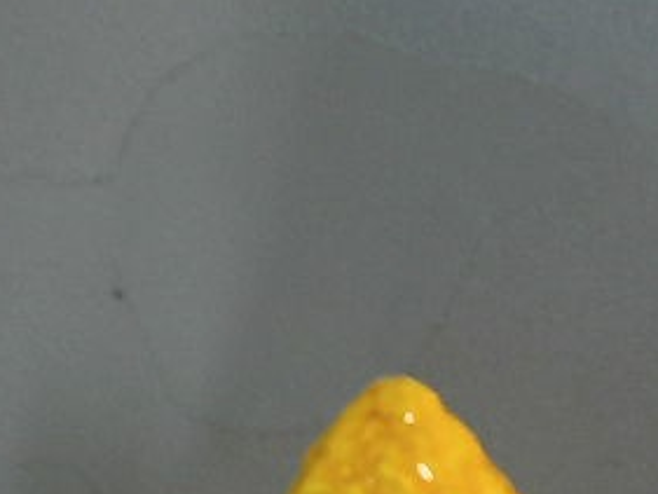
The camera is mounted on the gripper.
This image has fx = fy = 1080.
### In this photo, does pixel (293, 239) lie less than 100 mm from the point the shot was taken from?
no

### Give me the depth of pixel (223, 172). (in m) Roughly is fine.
0.19

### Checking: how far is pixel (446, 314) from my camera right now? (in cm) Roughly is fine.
19

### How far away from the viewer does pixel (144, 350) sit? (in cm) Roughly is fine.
19

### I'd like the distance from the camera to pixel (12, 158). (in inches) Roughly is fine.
7

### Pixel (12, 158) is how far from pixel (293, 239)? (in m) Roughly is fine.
0.05

